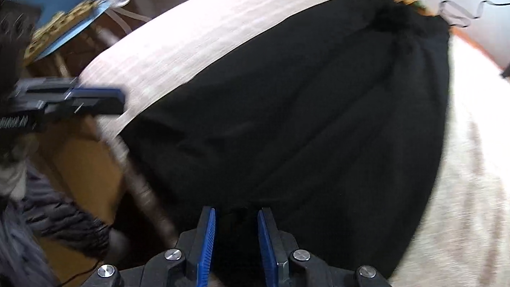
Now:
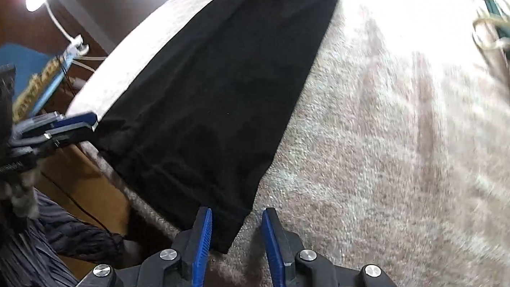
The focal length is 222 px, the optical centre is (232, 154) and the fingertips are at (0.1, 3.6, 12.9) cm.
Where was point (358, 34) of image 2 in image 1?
[466, 138]
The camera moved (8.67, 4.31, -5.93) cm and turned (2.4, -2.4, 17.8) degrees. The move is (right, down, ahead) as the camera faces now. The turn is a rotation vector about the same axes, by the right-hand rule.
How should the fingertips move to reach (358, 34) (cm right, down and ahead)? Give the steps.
In image 1: (466, 138)
Lens distortion: too large to triangulate
Estimated depth ≈ 17.4 cm
Right of the camera ≈ 12.6 cm
Down from the camera ≈ -12.0 cm
From the fingertips = (right, down, depth) - fingertips = (12.6, -12.0, 17.4) - (0.1, 3.6, 12.9) = (12.5, -15.6, 4.5) cm
Would closing now pinch that exact spot? no
